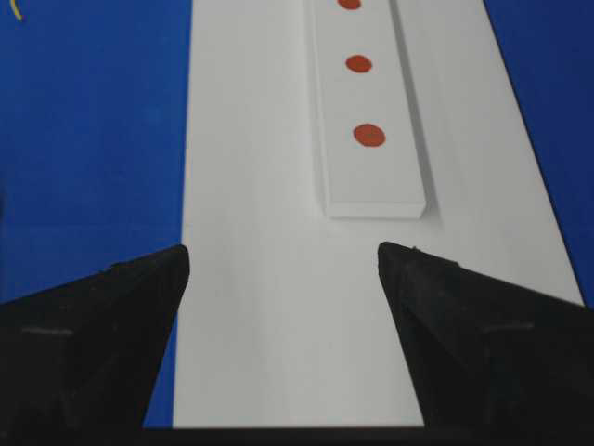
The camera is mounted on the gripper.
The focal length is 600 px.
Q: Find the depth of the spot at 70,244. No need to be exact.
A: roughly 0.34 m
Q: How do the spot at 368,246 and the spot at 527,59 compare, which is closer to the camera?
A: the spot at 368,246
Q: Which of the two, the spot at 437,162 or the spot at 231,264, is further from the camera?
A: the spot at 437,162
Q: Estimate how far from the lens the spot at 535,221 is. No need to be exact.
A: roughly 0.37 m
